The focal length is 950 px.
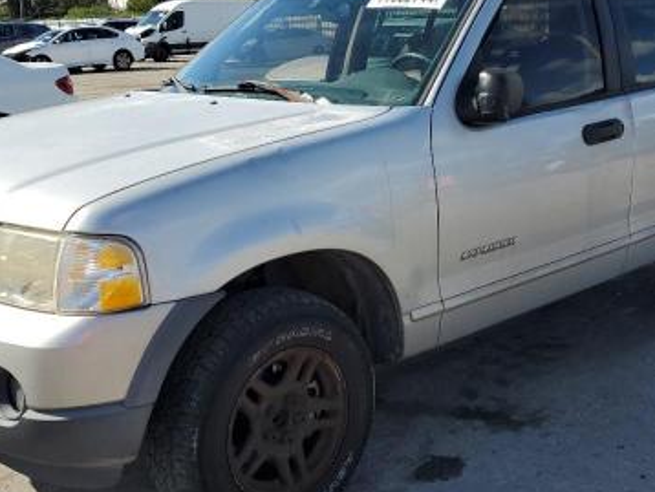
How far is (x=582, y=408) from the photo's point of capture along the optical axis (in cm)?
397

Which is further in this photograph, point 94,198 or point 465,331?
point 465,331

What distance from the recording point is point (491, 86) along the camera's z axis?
328cm

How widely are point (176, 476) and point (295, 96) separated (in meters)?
1.55

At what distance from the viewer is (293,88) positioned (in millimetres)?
3730

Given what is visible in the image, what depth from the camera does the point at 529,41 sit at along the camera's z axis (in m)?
3.73

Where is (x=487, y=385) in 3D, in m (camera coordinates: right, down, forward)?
(0.72, 0.62, 4.24)

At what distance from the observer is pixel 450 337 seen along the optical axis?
11.7 feet

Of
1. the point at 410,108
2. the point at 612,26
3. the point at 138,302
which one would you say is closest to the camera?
the point at 138,302

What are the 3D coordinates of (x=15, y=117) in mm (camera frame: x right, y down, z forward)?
(-1267, -521, 3882)

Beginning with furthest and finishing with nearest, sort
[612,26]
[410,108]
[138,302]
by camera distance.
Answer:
[612,26], [410,108], [138,302]

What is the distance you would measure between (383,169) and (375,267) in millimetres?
334

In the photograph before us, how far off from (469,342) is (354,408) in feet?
5.57

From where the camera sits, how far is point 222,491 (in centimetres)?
286

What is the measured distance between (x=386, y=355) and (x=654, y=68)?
75.4 inches

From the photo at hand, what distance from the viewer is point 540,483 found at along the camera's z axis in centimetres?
335

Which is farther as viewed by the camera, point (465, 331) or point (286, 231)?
point (465, 331)

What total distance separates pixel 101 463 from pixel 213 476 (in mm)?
334

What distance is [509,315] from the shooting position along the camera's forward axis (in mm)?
3787

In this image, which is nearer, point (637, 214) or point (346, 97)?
point (346, 97)

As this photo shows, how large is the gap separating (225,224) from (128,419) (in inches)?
24.0

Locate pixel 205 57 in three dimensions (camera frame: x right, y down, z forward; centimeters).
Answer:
(-55, -86, 434)

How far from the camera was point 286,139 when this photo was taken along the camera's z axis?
3.04m
